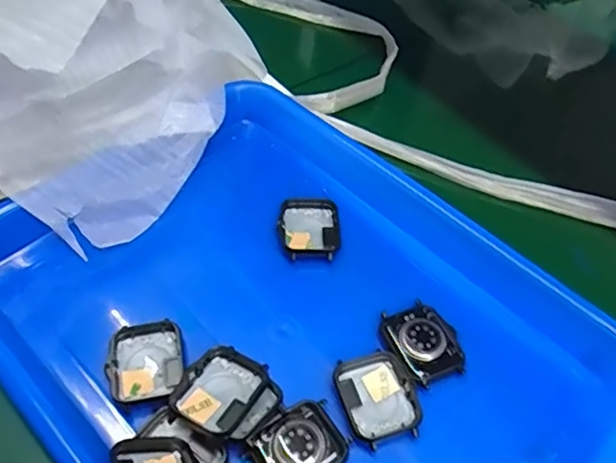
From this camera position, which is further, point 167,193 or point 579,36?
point 579,36

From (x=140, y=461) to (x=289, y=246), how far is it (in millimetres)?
146

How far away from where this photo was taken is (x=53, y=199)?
0.351 m

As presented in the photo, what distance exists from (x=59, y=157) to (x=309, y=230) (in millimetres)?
169

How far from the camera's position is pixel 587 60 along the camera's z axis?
860 millimetres

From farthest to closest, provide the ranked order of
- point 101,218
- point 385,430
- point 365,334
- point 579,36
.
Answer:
point 579,36 > point 101,218 > point 365,334 > point 385,430

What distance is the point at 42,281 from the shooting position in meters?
0.407

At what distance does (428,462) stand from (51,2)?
30.0cm

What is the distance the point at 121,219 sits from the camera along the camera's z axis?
0.368 metres

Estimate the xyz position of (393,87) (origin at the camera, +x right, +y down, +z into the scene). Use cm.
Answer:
(39.1, -65.8, 265.6)

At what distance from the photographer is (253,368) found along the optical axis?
0.296 m

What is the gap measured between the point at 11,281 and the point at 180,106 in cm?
16.2

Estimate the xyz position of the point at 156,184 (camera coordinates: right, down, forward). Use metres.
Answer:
(-0.096, -0.030, 0.367)

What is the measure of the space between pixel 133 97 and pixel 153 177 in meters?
0.055

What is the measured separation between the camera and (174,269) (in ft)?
1.499

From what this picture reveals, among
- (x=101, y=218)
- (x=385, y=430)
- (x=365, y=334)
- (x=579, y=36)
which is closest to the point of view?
(x=385, y=430)

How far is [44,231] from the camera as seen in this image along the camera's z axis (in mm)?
358

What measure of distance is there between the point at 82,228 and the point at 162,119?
86mm

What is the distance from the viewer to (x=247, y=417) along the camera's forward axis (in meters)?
0.284

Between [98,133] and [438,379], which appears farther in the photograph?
[98,133]

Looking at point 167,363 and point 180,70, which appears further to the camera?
point 180,70

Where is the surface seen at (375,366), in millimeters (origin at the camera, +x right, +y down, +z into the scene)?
(36, 72, 310)

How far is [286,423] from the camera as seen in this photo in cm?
28.6
